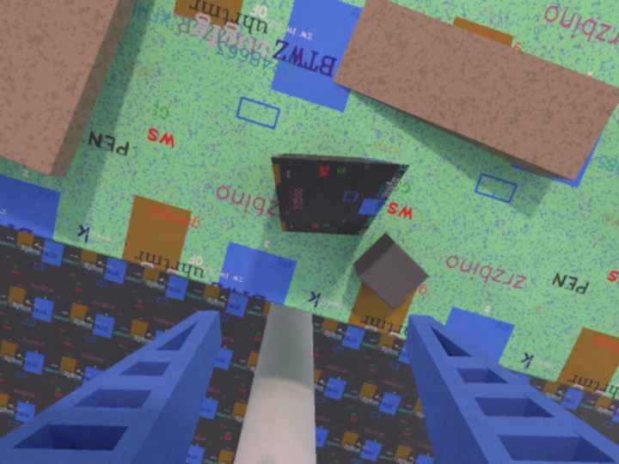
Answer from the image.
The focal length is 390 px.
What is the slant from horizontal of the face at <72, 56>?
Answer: approximately 10°
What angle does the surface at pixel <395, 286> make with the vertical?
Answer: approximately 90°
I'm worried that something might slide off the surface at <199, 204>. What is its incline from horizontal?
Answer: approximately 0°
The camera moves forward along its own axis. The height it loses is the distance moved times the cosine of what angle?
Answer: approximately 12°
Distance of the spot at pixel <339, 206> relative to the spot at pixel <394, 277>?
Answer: approximately 3 inches
